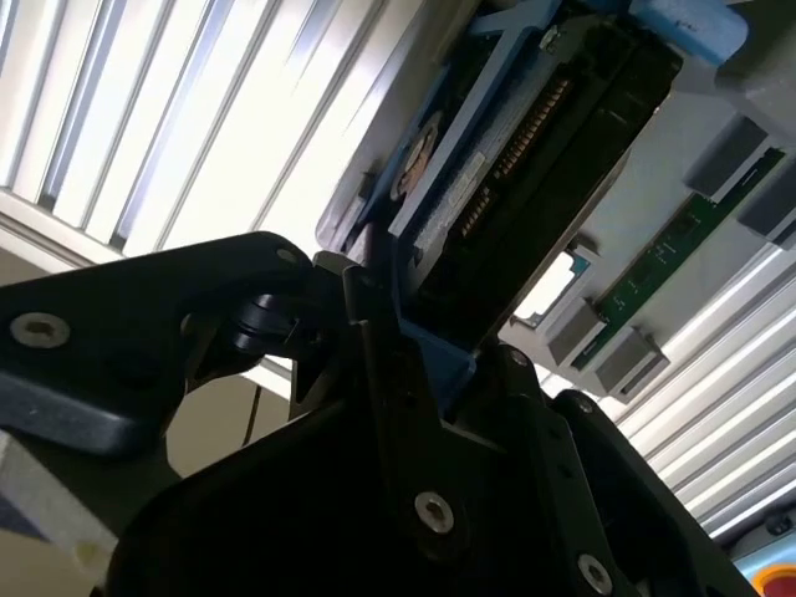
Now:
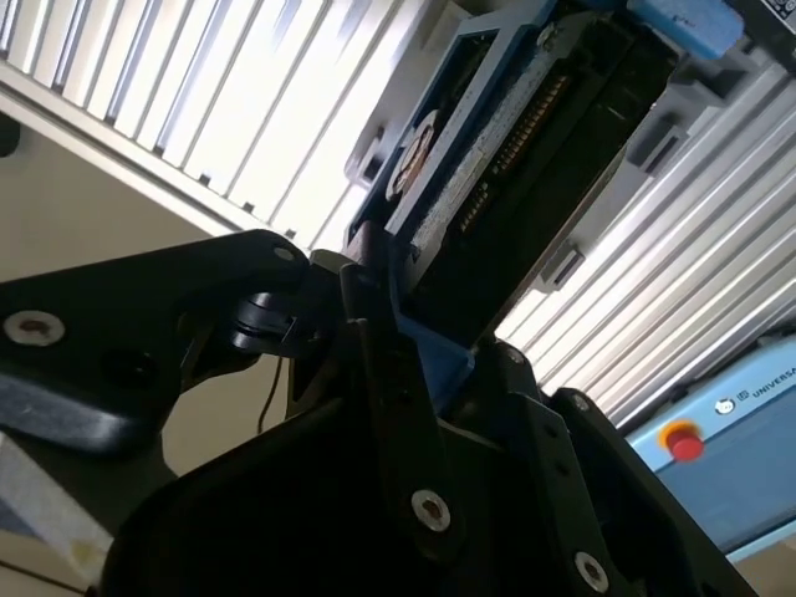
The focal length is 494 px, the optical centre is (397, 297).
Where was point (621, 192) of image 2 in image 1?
[724, 267]
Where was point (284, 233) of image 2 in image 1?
hidden
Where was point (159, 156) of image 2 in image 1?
[49, 211]
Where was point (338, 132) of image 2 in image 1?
[307, 179]
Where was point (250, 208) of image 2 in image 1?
hidden
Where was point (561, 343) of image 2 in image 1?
hidden
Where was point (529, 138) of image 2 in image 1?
moved
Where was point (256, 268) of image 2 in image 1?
on the gripper
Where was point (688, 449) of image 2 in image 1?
out of view
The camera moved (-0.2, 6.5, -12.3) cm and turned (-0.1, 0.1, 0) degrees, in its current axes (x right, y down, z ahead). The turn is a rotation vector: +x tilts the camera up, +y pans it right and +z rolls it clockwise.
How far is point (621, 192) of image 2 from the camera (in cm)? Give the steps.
Same point in image 1: (724, 267)
Lens distortion: small
With the camera's turn undone = (724, 267) rotated by (0.1, -0.1, 0) degrees = (723, 266)
Disparity in x = 723 - 621 = 102 px
Pixels from centre = 723 - 397 = 326 px
Depth = (focal length * move right - pixels from centre * move ahead) / disparity = (494 * (-0.2) - 326 * (-12.3)) / 102 = (-98.8 - (-4009.8)) / 102 = 3911 / 102 = 38.3 cm
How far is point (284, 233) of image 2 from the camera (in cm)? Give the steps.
Same point in image 1: hidden, so can't triangulate
Estimated depth ~ 41.7 cm
